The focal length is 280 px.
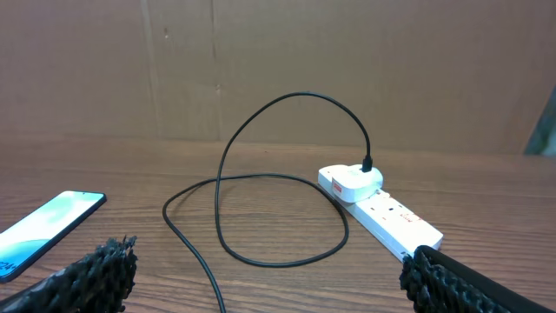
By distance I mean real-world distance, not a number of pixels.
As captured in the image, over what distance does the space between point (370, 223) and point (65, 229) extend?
39.6 cm

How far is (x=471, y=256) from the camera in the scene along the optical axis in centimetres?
33.6

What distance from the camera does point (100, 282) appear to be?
0.076 m

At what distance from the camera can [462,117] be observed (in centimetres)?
58.2

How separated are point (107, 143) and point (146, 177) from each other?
8.21 inches

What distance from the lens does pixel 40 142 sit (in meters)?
0.632

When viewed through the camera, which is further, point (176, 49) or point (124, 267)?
point (176, 49)

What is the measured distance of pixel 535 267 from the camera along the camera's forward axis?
1.060ft

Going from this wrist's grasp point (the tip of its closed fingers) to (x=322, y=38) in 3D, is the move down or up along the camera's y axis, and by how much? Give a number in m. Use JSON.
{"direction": "up", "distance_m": 0.261}

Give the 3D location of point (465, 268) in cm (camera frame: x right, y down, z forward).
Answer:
(5.1, 3.0, 7.5)

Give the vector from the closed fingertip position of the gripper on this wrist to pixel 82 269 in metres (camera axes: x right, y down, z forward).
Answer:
(-0.049, -0.005, -0.023)

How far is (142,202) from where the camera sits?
430 mm

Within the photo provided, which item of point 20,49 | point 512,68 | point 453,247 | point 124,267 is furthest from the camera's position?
point 20,49

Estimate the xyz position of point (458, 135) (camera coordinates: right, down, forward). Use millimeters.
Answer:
(390, -43, 598)

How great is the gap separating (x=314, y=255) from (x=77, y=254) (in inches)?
11.10

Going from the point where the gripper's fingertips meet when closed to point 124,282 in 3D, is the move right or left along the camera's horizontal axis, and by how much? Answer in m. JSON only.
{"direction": "left", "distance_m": 0.048}

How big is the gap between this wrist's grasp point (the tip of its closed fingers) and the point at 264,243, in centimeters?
27.1

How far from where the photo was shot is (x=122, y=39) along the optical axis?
578 mm

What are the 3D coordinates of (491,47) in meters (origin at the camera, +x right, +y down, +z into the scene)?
(0.405, -0.203, 0.525)

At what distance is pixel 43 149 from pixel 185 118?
30.3 centimetres

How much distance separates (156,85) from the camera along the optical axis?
0.611 meters

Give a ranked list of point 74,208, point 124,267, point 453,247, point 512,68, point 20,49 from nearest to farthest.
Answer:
point 124,267, point 453,247, point 74,208, point 512,68, point 20,49

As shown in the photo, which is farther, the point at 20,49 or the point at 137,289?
the point at 20,49

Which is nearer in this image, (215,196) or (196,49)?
(215,196)

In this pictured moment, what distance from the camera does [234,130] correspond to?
0.637 metres

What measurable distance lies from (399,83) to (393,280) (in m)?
0.402

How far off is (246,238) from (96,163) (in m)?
0.366
